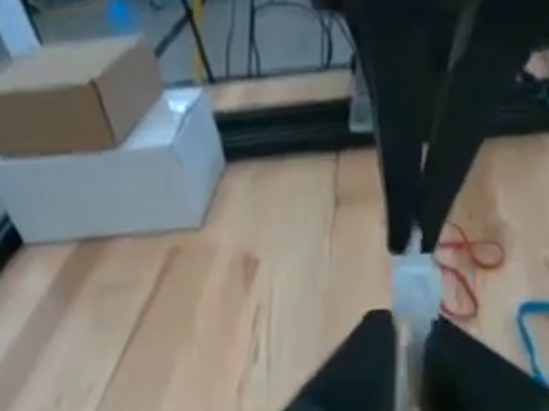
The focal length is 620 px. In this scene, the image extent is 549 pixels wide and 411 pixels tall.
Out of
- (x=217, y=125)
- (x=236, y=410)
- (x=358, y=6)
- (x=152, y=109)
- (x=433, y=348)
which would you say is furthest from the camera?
(x=217, y=125)

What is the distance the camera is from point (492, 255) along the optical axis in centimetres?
41.4

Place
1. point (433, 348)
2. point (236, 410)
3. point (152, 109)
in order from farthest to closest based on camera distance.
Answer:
1. point (152, 109)
2. point (236, 410)
3. point (433, 348)

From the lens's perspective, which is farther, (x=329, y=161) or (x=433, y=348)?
(x=329, y=161)

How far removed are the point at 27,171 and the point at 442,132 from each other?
1.392 feet

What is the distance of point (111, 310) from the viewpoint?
1.496 feet

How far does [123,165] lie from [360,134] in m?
0.210

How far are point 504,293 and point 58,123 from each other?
0.339 meters

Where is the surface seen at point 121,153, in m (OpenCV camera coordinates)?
(-0.113, -0.038, 0.485)

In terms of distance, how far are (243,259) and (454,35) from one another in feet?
1.109

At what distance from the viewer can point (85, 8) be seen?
151.74 inches

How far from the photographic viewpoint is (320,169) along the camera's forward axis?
55.7 cm

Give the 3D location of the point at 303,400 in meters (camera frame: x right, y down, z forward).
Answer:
(0.003, 0.022, 0.071)

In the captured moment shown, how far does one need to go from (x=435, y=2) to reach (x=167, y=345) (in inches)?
12.79

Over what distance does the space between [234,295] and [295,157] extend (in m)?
0.185

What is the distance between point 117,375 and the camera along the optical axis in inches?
15.81

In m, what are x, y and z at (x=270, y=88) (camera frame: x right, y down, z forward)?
(-0.002, -0.128, 0.695)

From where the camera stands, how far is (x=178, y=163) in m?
0.487

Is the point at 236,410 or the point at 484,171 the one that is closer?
the point at 236,410

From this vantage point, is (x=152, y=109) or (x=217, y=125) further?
(x=217, y=125)

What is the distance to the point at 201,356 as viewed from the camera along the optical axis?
15.71 inches

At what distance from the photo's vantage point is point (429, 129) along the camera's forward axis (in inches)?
6.08

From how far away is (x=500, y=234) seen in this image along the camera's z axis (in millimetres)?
432
